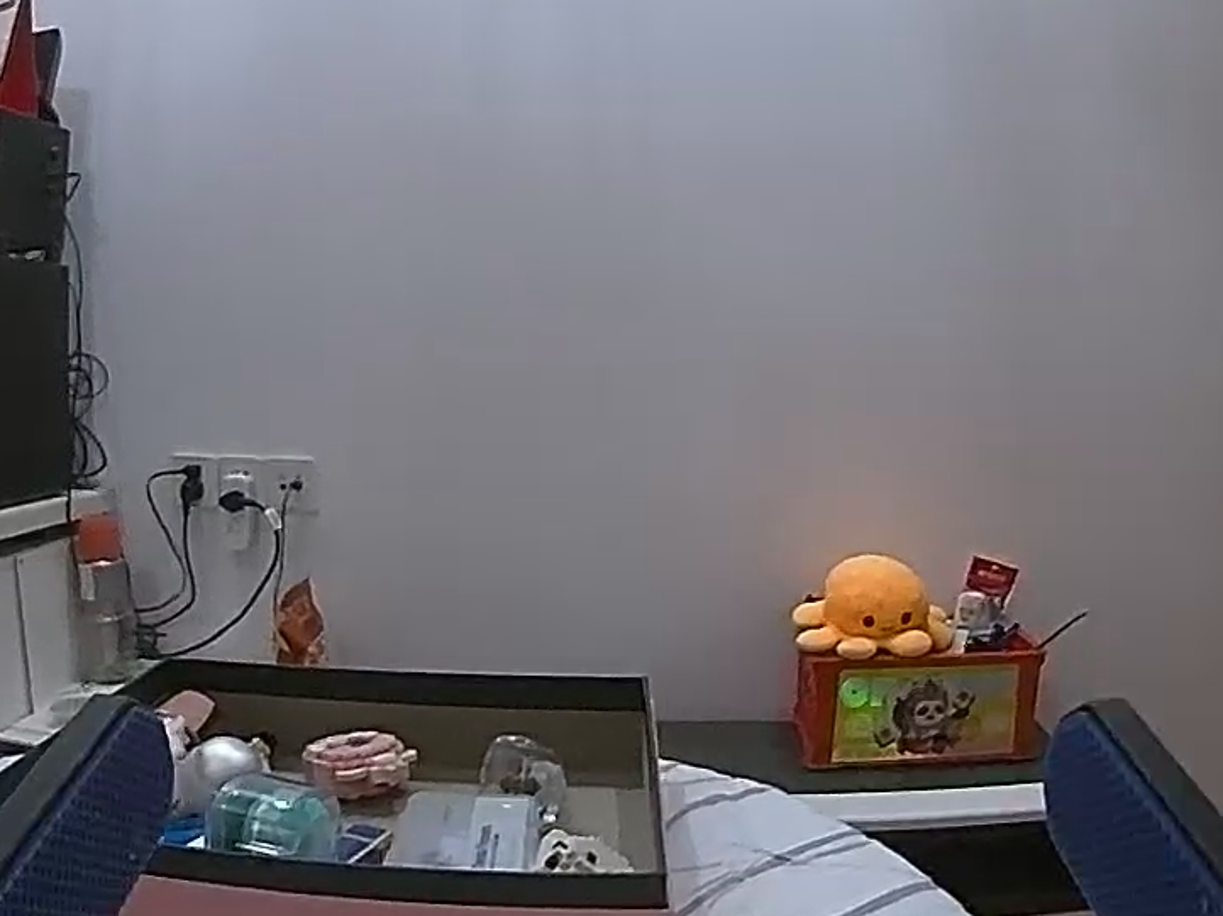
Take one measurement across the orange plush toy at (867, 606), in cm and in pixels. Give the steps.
Actual size ≈ 19.2 cm
Edges: (796, 609), (935, 604)
Size in pixels = √((935 − 796)² + (609 − 604)²) = 139 px
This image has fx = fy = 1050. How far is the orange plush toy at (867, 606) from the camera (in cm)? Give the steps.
Distance = focal length × actual size ÷ size in pixels = 1050 × 19.2 ÷ 139 = 145.0 cm
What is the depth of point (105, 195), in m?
1.579
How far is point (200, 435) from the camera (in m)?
1.582
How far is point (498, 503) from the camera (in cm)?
155.7
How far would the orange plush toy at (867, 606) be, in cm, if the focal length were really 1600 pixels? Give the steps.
Distance = focal length × actual size ÷ size in pixels = 1600 × 19.2 ÷ 139 = 221.0 cm
